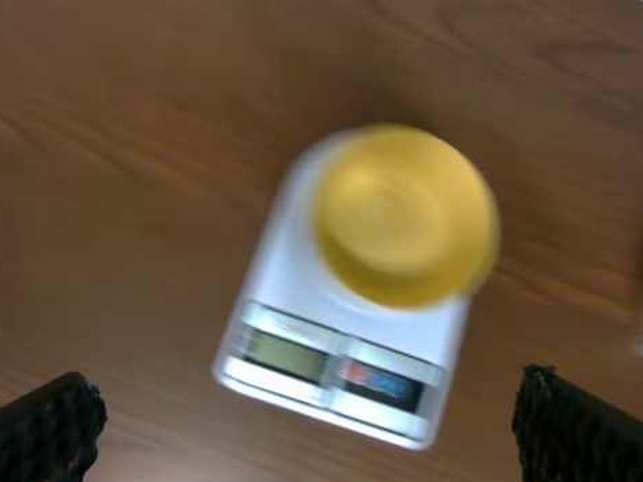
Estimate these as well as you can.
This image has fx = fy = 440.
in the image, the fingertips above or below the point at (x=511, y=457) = Above.
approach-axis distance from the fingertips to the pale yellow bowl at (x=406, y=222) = 22 cm.
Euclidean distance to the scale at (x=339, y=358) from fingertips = 22 cm.
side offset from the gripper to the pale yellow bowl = Right: 7 cm.
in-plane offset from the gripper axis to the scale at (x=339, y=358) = Right: 2 cm, then down: 14 cm.
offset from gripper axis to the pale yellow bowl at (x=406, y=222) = Right: 7 cm, then down: 5 cm.
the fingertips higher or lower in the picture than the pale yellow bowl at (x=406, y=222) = Lower.
